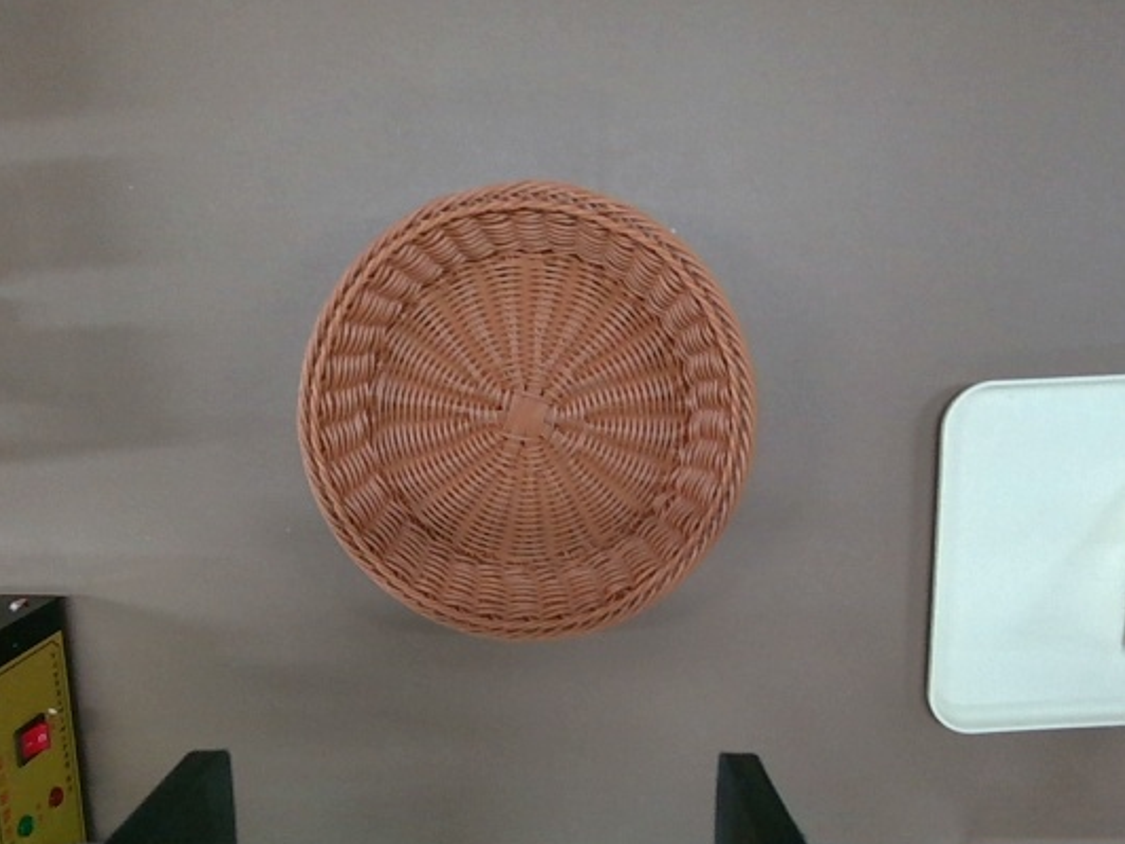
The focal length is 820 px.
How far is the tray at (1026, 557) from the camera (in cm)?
63.1
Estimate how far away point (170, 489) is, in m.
0.596
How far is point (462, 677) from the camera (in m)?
0.625
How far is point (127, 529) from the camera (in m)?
0.602
